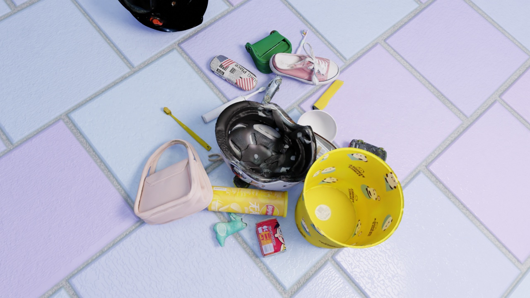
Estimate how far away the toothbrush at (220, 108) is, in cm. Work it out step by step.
Edges: (203, 120), (265, 87)
Real size parallel to the image plane ≈ 21.4 cm
Size in pixels = √((265 - 203)² + (120 - 87)²) = 70 px
Focal length ≈ 380 px
Depth = focal length · real size / size in pixels = 380 · 21.4 / 70 = 116.2 cm
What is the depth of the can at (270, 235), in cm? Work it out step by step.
Edges: (265, 219), (275, 254)
Real size parallel to the image plane ≈ 9.7 cm
Size in pixels = √((275 - 265)² + (254 - 219)²) = 36 px
Depth = focal length · real size / size in pixels = 380 · 9.7 / 36 = 102.4 cm
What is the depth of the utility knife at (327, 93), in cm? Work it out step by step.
Edges: (341, 80), (315, 109)
Real size parallel to the image plane ≈ 12.3 cm
Size in pixels = √((341 - 315)² + (109 - 80)²) = 39 px
Depth = focal length · real size / size in pixels = 380 · 12.3 / 39 = 119.8 cm
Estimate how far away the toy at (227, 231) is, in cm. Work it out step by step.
Edges: (216, 238), (241, 217)
Real size parallel to the image plane ≈ 8.9 cm
Size in pixels = √((241 - 216)² + (238 - 217)²) = 33 px
Depth = focal length · real size / size in pixels = 380 · 8.9 / 33 = 102.5 cm
